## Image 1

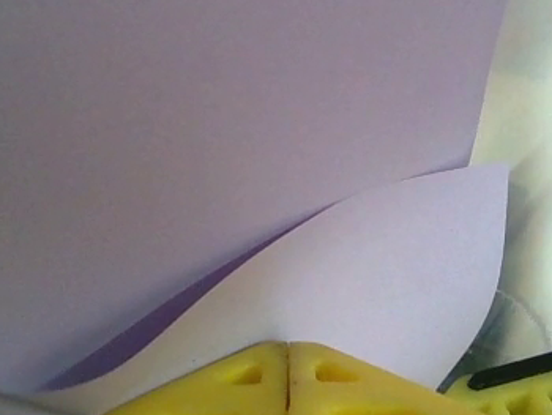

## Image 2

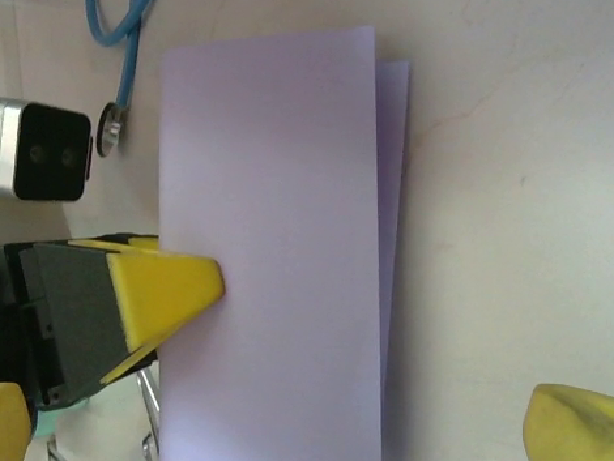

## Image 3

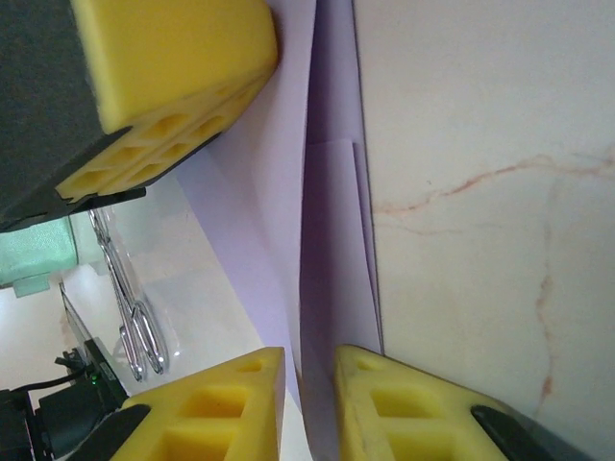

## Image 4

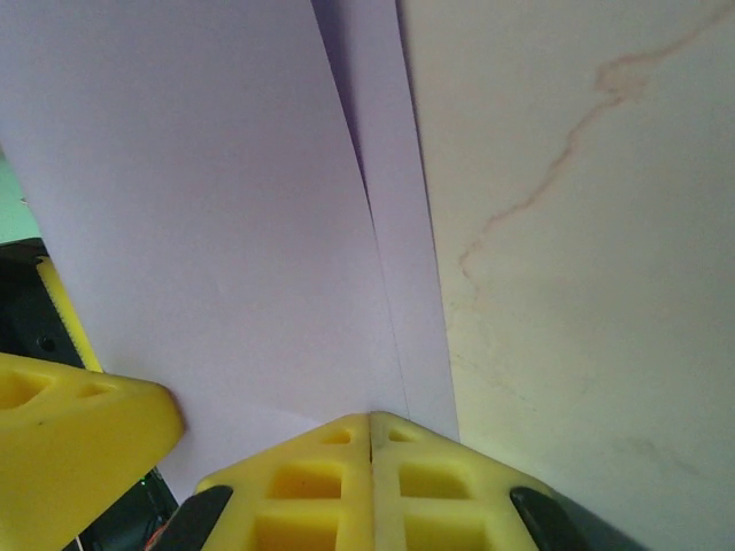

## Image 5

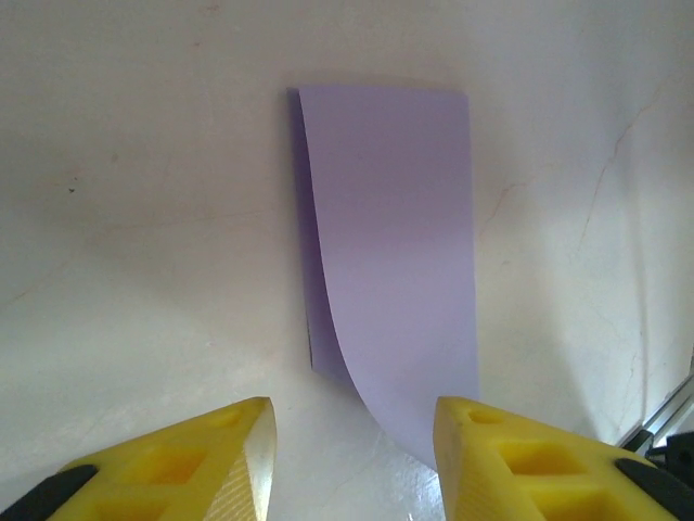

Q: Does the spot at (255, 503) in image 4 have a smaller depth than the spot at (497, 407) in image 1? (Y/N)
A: Y
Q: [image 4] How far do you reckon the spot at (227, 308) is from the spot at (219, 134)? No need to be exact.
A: 4 cm
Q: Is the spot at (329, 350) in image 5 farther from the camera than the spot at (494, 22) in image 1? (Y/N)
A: Y
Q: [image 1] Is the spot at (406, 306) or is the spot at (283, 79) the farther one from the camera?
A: the spot at (406, 306)
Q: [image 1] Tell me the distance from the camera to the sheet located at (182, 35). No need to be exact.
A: 6 cm
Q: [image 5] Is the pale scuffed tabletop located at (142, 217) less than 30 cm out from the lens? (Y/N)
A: Y
